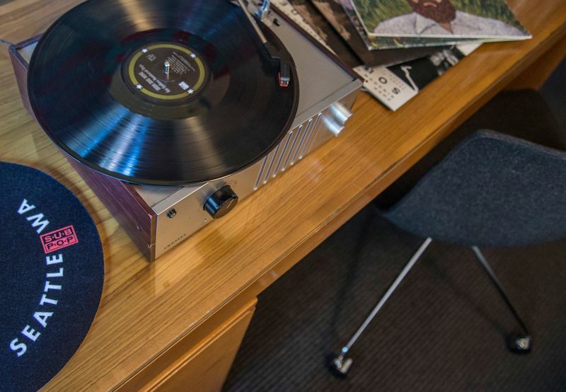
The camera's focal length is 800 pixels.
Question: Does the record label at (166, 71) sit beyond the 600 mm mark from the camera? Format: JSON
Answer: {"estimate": true}

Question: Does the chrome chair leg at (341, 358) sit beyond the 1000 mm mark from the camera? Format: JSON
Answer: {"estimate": true}

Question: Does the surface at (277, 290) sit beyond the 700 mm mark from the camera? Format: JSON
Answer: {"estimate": true}

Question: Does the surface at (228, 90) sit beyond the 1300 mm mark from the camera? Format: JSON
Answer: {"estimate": false}

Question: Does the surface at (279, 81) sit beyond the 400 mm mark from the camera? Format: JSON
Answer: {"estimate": true}

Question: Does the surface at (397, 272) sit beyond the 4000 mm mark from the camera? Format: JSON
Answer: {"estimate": false}

